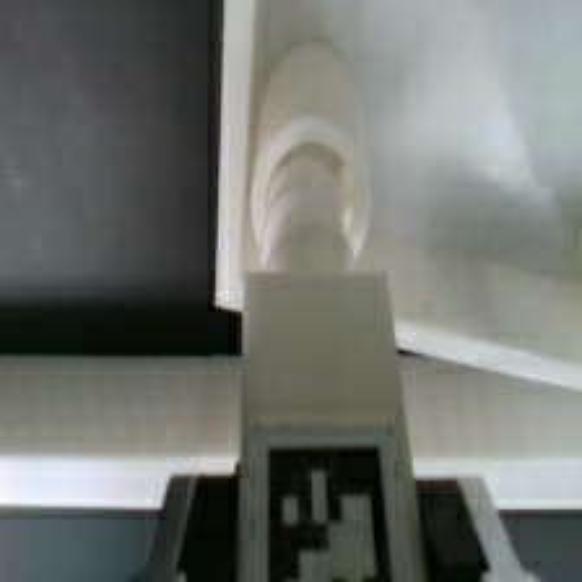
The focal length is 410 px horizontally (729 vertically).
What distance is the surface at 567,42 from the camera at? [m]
approx. 0.122 m
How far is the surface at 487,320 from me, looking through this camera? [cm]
approx. 13.8 cm
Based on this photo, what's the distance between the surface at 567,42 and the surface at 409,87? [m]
approx. 0.046 m
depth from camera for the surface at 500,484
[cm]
approx. 16.3 cm
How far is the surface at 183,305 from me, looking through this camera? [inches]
approx. 6.6 in
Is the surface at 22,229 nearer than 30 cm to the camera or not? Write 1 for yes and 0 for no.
1
